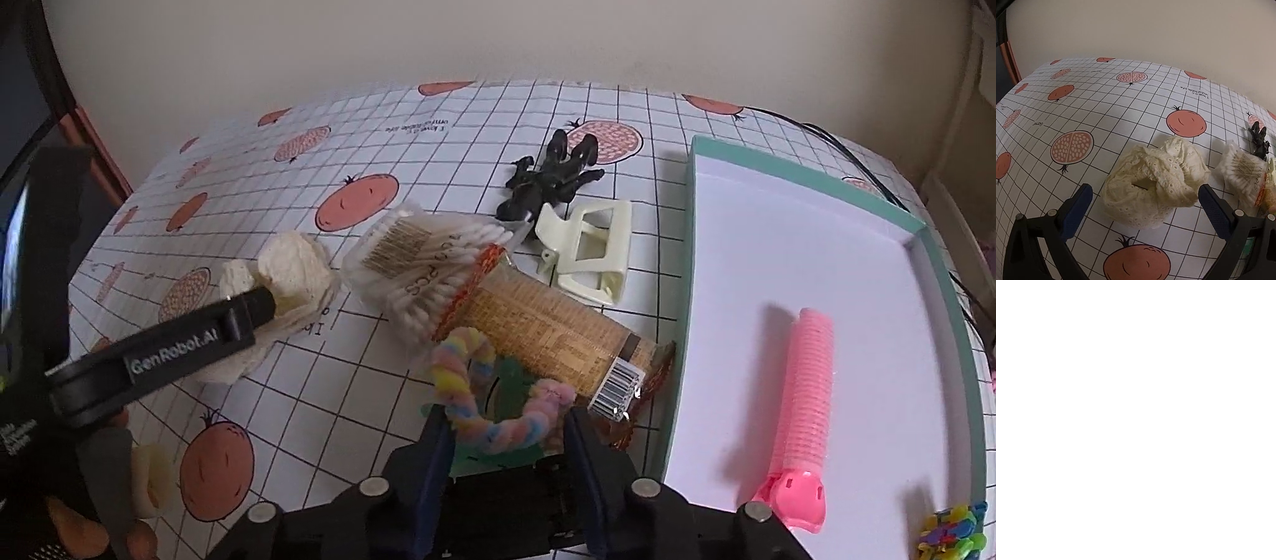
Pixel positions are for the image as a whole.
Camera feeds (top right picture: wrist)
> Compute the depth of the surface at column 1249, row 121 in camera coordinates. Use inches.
It's 8.4 inches away.
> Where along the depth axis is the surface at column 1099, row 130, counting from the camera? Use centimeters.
It's roughly 19.4 centimeters from the lens.
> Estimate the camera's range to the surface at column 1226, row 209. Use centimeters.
The depth is 6.1 centimeters.
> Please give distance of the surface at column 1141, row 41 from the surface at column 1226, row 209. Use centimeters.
About 45.9 centimeters.
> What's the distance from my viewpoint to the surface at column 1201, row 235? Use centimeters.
Roughly 10.4 centimeters from the viewpoint.
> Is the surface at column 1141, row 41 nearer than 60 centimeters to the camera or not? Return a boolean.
True
